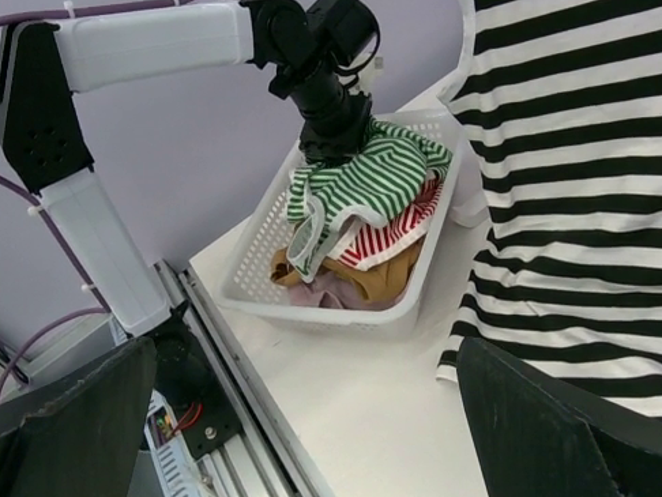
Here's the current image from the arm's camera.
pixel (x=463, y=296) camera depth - 24.0 inches.
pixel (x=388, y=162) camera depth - 24.2 inches.
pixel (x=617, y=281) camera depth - 21.5 inches.
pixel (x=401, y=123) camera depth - 30.2 inches.
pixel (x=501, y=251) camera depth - 25.3 inches.
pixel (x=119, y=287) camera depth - 20.6 inches.
